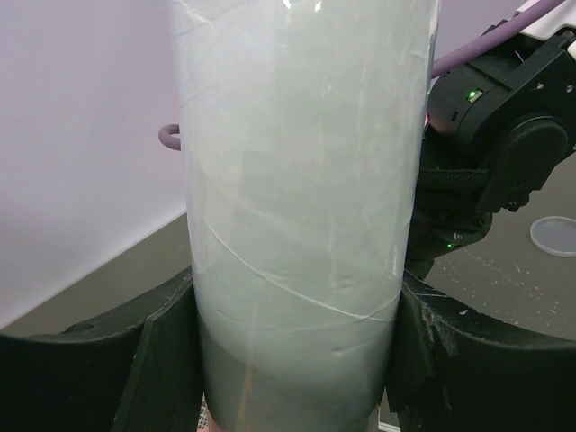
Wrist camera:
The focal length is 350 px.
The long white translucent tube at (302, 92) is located 4 inches from the end effector's fingertips.
